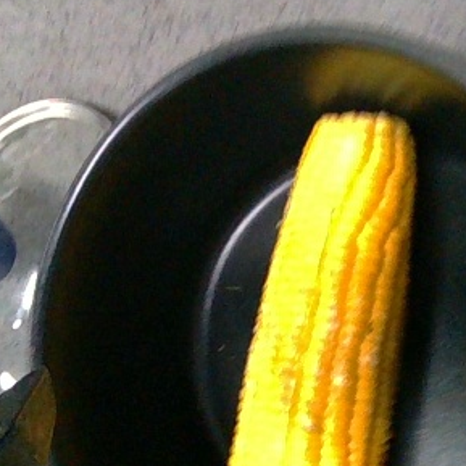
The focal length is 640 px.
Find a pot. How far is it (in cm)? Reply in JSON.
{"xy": [155, 265], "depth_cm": 24.0}
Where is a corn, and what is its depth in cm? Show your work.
Position in the image: (316, 400)
Edge pixels: (253, 334), (397, 361)
Apparent size = sqrt((397 - 253)^2 + (361 - 334)^2) = 147 px
True size: about 4.8 cm
Depth = focal length * true size / apparent size = 640 * 4.8 / 147 = 20.9 cm
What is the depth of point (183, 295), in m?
0.26
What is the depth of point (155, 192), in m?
0.22
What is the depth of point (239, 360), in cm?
25.4
